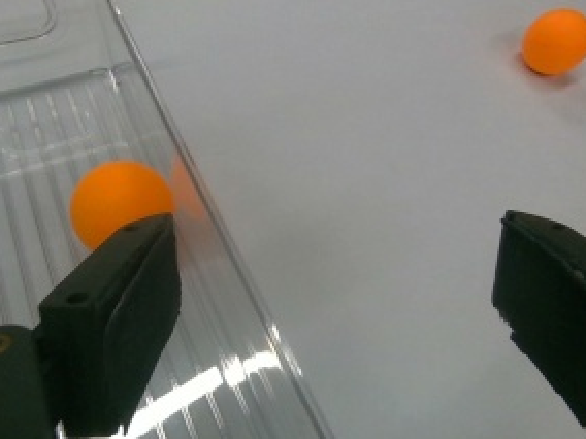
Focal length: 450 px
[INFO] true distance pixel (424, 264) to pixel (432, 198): 4 cm
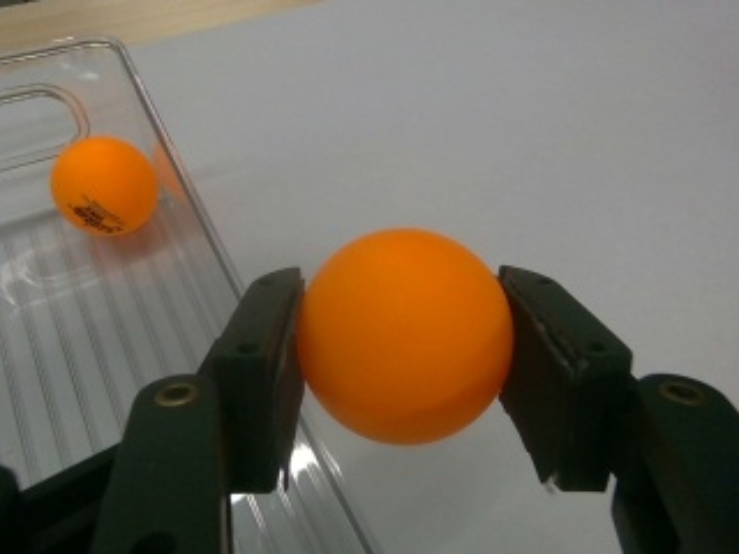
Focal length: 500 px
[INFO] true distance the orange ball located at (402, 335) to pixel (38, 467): 16 cm
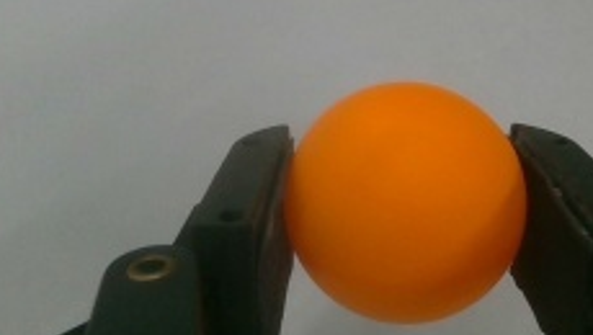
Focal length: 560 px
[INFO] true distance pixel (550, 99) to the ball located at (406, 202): 17 cm
